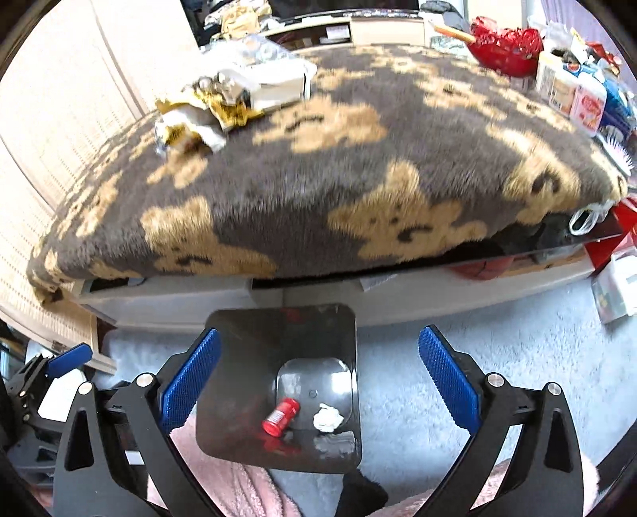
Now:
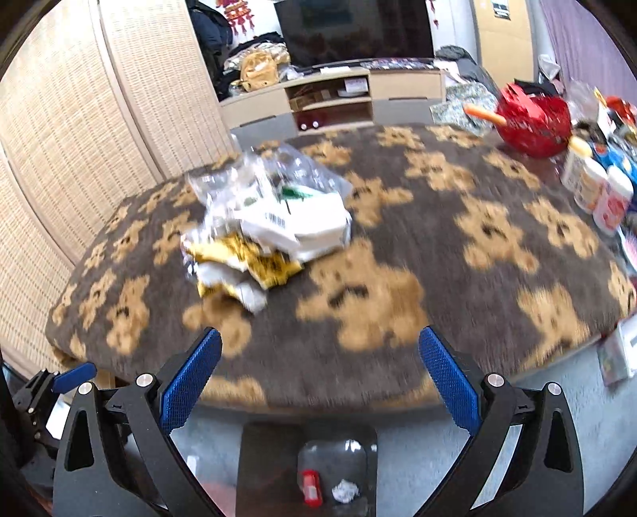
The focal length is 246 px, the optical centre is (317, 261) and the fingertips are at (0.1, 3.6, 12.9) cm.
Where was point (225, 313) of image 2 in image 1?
[186, 161]
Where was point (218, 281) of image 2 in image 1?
[182, 122]
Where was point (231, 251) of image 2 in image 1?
[197, 97]
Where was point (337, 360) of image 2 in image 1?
[288, 161]
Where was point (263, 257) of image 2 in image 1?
[226, 106]
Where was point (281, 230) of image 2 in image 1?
[243, 73]
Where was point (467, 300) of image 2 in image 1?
[428, 121]
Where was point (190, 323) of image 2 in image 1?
[153, 180]
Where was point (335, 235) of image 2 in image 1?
[295, 86]
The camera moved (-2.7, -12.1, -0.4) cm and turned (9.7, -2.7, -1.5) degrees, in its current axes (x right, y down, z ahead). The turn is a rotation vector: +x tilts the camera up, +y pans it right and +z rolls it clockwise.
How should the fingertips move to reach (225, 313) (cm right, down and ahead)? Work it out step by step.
Same point in image 1: (186, 161)
Lens distortion: too large to triangulate
Depth ≈ 23.3 cm
Right of the camera ≈ -9.4 cm
Down from the camera ≈ 5.3 cm
From the fingertips = (right, down, depth) - fingertips = (-9.4, 5.3, 23.3) - (0.1, 3.6, 12.9) = (-9.5, 1.7, 10.4) cm
Between the fingers? no
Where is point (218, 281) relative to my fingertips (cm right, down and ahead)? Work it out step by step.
Same point in image 1: (182, 122)
Lens distortion: too large to triangulate
Depth ≈ 20.8 cm
Right of the camera ≈ -8.9 cm
Down from the camera ≈ 1.8 cm
From the fingertips = (right, down, depth) - fingertips = (-8.9, 1.8, 20.8) - (0.1, 3.6, 12.9) = (-9.0, -1.8, 7.9) cm
Between the fingers? no
